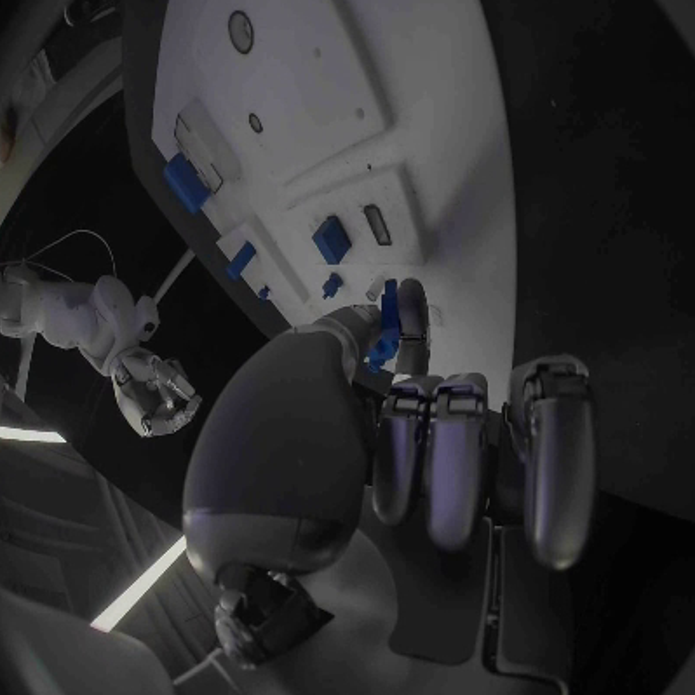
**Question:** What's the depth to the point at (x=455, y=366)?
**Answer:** The depth of the point at (x=455, y=366) is 8 in.

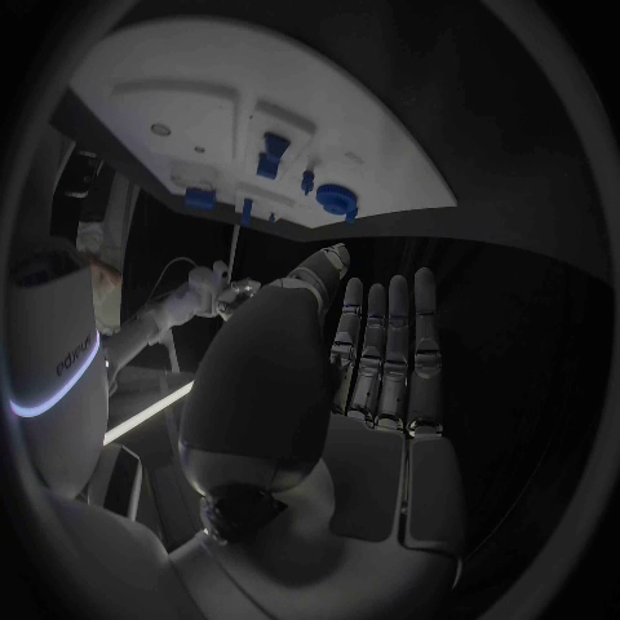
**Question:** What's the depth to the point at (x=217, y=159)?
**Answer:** The depth of the point at (x=217, y=159) is 7 in.

